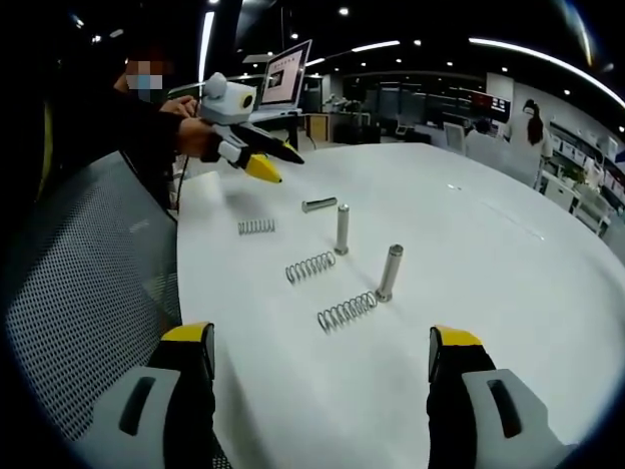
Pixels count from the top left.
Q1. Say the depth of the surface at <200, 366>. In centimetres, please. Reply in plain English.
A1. It's roughly 6.0 cm from the lens.

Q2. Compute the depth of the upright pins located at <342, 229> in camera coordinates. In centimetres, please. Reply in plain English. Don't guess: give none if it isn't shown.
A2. It's about 22.8 cm away.

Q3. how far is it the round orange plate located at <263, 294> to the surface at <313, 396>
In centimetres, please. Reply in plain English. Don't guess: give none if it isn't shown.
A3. none

